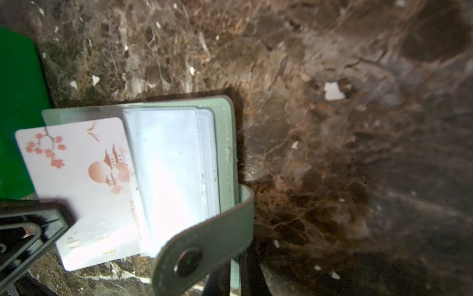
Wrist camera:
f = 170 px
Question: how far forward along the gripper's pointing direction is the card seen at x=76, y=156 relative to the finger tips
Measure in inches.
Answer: 1.1 inches in the pointing direction.

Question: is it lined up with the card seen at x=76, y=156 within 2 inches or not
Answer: No

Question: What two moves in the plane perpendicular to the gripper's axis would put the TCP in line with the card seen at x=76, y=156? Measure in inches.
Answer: Move the gripper 3.7 inches left and 1.6 inches up.

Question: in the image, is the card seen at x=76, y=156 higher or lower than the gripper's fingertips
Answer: In the image, the card seen at x=76, y=156 appears higher than the gripper's fingertips.

